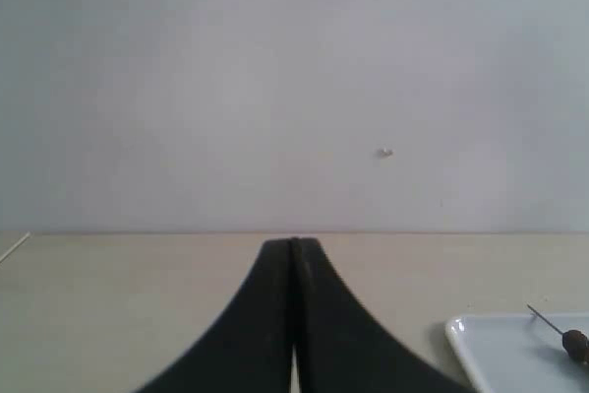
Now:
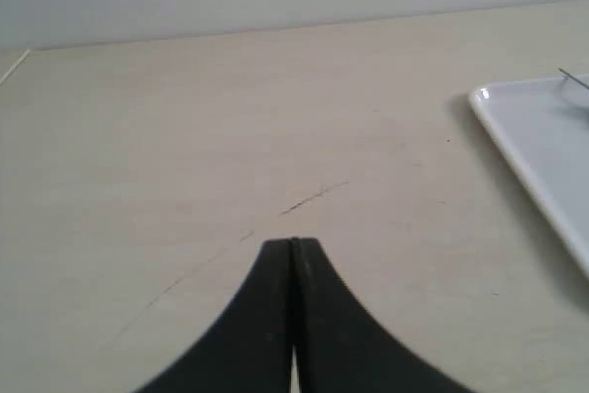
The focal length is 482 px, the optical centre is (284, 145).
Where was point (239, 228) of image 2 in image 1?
out of view
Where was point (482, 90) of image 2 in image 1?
[457, 321]
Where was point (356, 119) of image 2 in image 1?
hidden
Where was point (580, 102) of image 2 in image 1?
[551, 343]
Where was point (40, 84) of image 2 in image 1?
[34, 270]
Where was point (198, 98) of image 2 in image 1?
[185, 299]
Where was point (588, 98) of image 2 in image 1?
[557, 340]
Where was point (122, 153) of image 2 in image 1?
[102, 356]
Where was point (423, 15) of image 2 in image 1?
[402, 234]
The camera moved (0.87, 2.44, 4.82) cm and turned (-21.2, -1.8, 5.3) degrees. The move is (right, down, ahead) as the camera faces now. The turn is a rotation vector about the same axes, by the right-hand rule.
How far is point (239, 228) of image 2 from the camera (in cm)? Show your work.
Same point in image 1: out of view, so can't triangulate
Estimated depth ≈ 36.9 cm
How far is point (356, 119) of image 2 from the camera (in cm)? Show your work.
Same point in image 1: hidden, so can't triangulate
Estimated depth ≈ 47.5 cm
